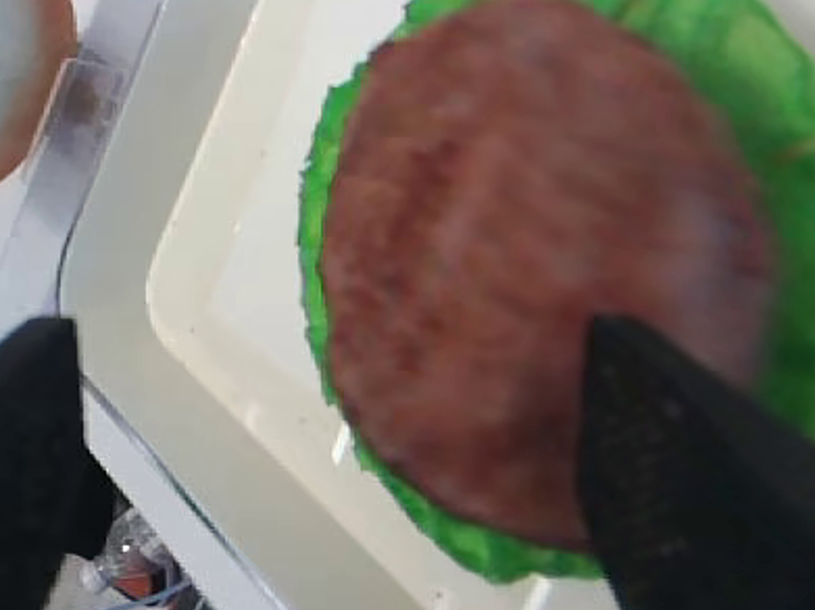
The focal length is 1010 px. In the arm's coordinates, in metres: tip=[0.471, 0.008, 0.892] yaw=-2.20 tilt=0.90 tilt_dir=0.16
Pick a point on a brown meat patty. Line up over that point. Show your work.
Brown meat patty: at (536, 246)
Where the gripper would land: (505, 382)
Gap right in the image ≈ 0.007 m
Gap up in the image ≈ 0.020 m
Image right, in the arm's axes = (cos(yaw), sin(yaw)) = (cos(-2.20), sin(-2.20)) = (-0.589, -0.808)
Image up, in the arm's axes = (-sin(yaw), cos(yaw)) = (0.808, -0.589)
Move = gap right × image right + gap up × image up = 0.007 × (-0.589, -0.808) + 0.020 × (0.808, -0.589) = (0.012, -0.017) m
New position = tip + move = (0.471, 0.008) + (0.012, -0.017) = (0.483, -0.009) m
Distance to move = √(0.012² + (-0.017)²) = 0.021 m
Lined up before moving (within 0.02 m)? 0.021 ≥ 0.02, so no
